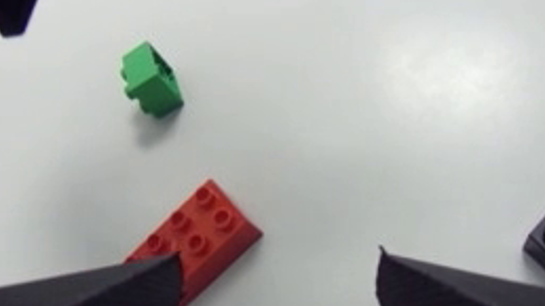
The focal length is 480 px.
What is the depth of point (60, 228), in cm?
26.9
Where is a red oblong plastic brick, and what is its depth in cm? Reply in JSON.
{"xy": [205, 231], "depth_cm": 21.1}
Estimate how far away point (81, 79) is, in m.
0.331
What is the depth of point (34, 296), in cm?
6.8
